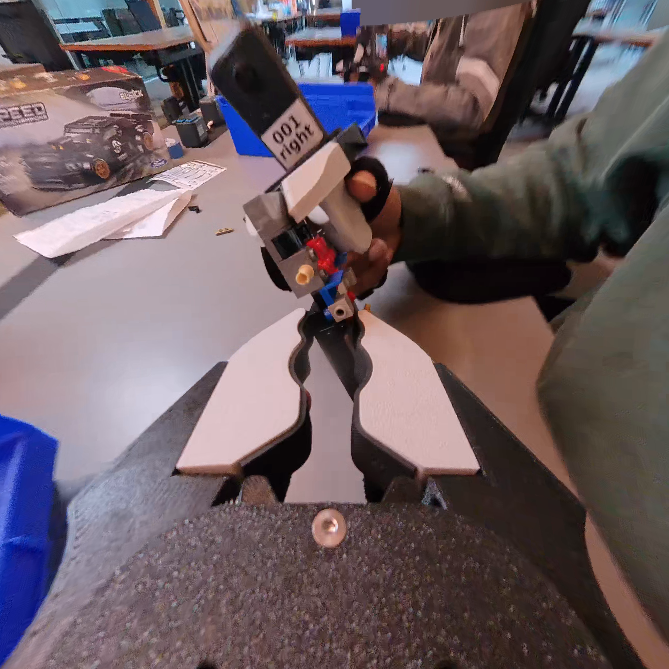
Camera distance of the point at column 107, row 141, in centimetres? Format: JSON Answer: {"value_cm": 46.7}
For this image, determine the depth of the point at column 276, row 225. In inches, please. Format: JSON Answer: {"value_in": 4.0}
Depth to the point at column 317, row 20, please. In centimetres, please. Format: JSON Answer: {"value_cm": 278.8}
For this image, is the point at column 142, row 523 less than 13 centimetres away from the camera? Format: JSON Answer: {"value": true}
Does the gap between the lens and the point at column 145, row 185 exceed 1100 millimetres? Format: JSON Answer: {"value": false}
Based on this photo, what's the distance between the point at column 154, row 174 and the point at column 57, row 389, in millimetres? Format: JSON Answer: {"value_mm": 487}
